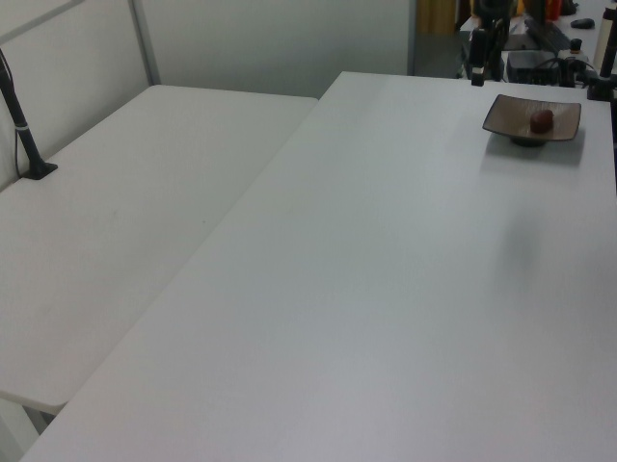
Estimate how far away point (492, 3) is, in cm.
99.5
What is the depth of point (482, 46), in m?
1.01
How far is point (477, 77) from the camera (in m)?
1.05
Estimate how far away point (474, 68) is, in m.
1.05
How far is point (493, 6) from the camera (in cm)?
99.7
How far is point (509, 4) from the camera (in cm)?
99.4
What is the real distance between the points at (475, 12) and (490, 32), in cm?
4.5
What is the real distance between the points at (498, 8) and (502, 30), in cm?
6.3
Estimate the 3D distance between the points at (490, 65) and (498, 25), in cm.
10.1
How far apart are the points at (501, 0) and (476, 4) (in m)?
0.04
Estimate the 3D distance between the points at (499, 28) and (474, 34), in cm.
8.0
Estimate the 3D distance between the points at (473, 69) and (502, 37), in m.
0.09
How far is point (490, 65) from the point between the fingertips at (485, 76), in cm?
4.4
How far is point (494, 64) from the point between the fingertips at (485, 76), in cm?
4.4
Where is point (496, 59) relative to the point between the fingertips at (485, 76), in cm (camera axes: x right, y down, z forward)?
2.5, -3.7, 1.6
